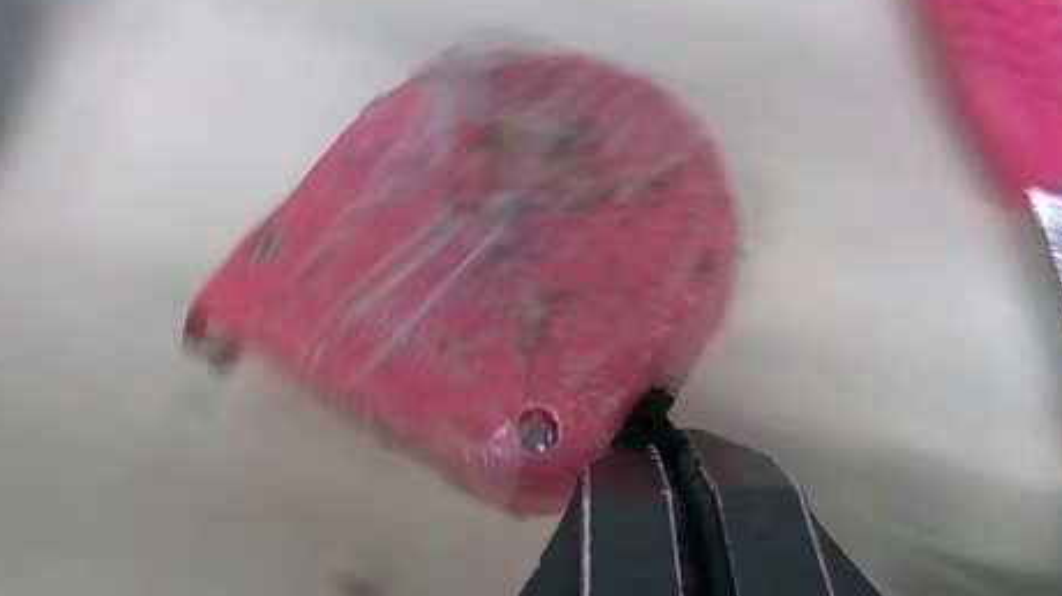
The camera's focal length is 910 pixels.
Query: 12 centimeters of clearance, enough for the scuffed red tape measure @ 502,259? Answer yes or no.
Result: yes
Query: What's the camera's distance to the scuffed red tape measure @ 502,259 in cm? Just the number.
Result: 10.3
